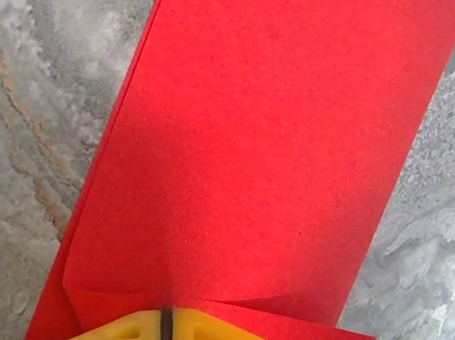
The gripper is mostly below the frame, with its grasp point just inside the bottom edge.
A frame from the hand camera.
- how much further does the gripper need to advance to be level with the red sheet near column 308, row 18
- 3.0 centimeters
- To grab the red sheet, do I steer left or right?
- right
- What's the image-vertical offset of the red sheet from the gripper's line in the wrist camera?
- 5.7 centimeters up
